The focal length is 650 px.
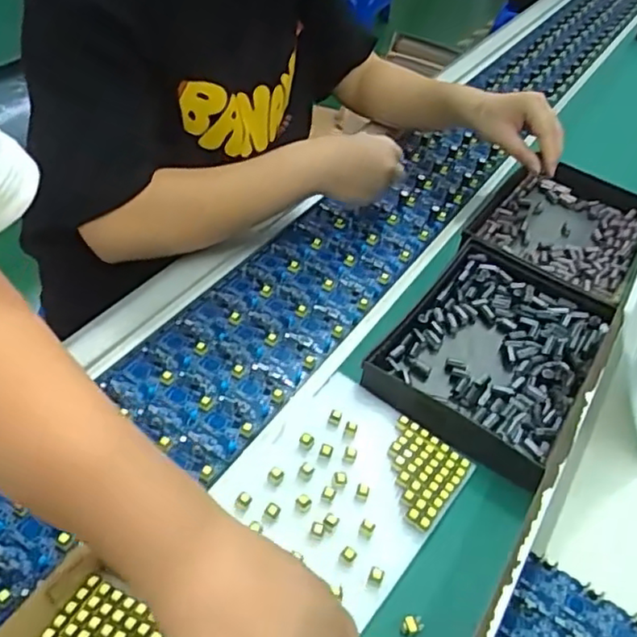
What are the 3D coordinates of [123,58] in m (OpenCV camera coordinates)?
(-0.182, -0.242, 0.605)

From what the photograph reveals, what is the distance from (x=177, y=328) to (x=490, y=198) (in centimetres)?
40.6

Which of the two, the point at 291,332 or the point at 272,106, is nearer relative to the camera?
the point at 291,332

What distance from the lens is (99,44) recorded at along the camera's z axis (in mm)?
588

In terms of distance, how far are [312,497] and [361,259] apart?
29.9cm

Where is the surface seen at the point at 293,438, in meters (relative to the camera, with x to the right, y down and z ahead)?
(-0.019, 0.092, 0.497)

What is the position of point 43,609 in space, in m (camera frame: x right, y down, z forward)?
(-0.164, 0.173, 0.386)

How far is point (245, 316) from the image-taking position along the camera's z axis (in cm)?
61.5

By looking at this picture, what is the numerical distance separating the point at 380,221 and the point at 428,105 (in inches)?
6.48

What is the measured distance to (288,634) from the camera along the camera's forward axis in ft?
0.908

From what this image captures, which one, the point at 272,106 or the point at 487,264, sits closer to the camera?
the point at 487,264

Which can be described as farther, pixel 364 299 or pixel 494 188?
pixel 494 188

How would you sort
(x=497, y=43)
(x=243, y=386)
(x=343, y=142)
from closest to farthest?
(x=243, y=386) < (x=343, y=142) < (x=497, y=43)

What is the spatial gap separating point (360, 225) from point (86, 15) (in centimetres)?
33.8

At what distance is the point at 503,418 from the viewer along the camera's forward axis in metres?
0.537

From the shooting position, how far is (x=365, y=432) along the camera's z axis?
0.507 m

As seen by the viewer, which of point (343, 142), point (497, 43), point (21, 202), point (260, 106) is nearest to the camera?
point (21, 202)

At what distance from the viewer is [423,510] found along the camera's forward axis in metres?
0.464

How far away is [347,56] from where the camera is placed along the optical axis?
33.38 inches

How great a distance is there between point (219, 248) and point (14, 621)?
1.247 ft

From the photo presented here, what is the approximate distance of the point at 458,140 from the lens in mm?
858

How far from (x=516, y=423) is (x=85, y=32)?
50.9cm

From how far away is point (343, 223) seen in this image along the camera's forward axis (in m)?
0.730
